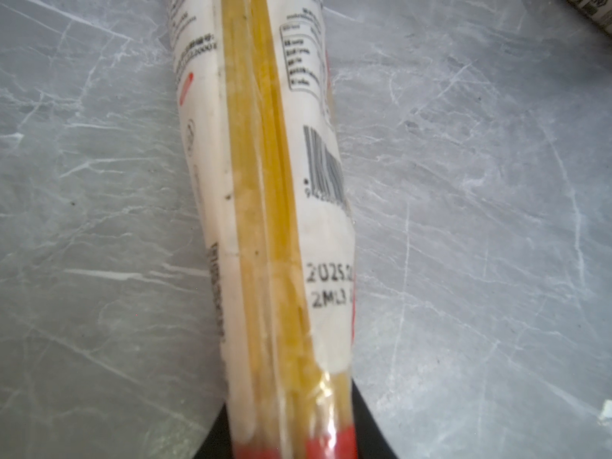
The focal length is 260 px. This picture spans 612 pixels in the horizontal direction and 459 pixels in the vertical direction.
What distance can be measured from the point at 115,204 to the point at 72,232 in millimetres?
21

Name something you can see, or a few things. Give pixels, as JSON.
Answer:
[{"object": "red-ended pack", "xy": [278, 238]}]

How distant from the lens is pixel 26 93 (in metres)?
0.119

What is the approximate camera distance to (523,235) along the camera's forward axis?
13.9 cm

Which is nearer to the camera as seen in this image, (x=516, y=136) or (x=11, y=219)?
(x=11, y=219)

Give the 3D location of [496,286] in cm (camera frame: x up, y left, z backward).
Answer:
(-2.6, -9.3, -13.2)

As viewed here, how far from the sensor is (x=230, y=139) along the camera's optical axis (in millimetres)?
76

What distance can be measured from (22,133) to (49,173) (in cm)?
2.4

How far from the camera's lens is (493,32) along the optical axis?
0.163 metres

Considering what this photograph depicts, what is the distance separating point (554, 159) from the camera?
0.150 meters

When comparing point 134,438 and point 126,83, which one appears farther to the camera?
point 126,83

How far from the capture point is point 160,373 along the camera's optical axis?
4.14 inches

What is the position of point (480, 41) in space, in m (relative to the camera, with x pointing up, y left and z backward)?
(0.107, -0.106, -0.160)

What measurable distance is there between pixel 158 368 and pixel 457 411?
0.428ft

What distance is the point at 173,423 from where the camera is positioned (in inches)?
4.04

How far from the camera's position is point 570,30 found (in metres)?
0.171

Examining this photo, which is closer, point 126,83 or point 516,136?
point 126,83

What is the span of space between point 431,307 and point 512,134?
0.105 meters
